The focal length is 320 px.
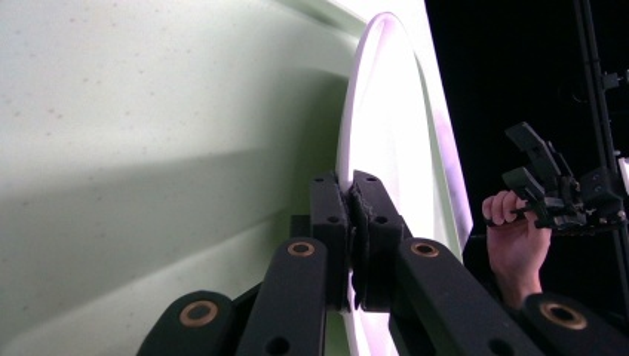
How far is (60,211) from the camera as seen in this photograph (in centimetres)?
7.3

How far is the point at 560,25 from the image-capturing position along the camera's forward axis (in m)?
1.07

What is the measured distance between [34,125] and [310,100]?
4.81 inches

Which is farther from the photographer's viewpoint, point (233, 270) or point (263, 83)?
point (263, 83)

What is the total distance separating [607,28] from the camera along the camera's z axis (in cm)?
101.4

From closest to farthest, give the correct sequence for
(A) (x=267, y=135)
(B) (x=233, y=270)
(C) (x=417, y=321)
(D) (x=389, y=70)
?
1. (C) (x=417, y=321)
2. (B) (x=233, y=270)
3. (A) (x=267, y=135)
4. (D) (x=389, y=70)

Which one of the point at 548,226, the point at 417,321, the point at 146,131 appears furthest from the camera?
the point at 548,226

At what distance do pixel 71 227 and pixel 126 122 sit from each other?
0.03 meters

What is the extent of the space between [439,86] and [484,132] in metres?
0.84

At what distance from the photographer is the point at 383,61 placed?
7.83 inches

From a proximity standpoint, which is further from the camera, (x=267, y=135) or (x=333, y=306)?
(x=267, y=135)

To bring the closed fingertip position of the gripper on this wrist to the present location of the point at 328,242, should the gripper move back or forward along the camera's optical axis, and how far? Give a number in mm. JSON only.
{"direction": "back", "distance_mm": 34}

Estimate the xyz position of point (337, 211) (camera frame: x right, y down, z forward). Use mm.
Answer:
(6, 9, 86)

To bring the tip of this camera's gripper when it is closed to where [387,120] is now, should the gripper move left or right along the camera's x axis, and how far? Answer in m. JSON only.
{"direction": "right", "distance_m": 0.039}

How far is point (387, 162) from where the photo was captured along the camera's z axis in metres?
0.22

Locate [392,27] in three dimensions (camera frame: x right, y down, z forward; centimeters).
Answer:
(4.6, -8.9, 18.9)

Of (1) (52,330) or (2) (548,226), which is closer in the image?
(1) (52,330)

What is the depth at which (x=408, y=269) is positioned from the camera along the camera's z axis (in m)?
0.07

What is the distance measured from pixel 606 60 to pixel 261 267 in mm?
1378

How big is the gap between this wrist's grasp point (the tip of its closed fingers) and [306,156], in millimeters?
54

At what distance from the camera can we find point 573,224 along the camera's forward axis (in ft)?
1.19

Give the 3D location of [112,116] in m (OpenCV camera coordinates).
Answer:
(-0.054, -0.016, 0.085)

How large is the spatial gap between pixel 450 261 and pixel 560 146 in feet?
4.44

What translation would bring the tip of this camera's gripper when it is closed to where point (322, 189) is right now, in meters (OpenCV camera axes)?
(-0.007, -0.004, -0.012)

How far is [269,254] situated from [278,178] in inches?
1.28

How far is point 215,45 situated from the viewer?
0.12 m

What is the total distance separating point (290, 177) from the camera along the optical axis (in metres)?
0.15
